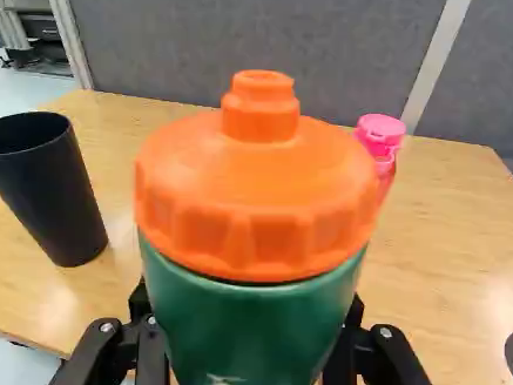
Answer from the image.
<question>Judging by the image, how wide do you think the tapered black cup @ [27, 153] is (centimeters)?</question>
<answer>8.5 centimeters.</answer>
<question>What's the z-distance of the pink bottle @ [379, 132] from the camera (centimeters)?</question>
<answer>28.4 centimeters.</answer>
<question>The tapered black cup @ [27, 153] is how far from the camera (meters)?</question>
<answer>0.243 meters.</answer>
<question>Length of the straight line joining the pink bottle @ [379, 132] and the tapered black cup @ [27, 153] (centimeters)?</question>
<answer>33.0 centimeters.</answer>
